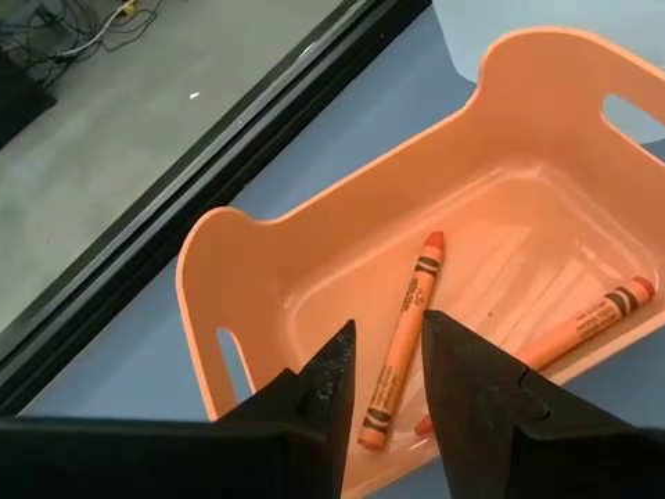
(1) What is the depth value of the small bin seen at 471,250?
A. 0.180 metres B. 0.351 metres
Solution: A
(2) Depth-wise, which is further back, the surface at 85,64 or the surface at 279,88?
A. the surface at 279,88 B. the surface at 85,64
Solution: B
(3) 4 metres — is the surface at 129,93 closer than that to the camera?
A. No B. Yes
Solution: B
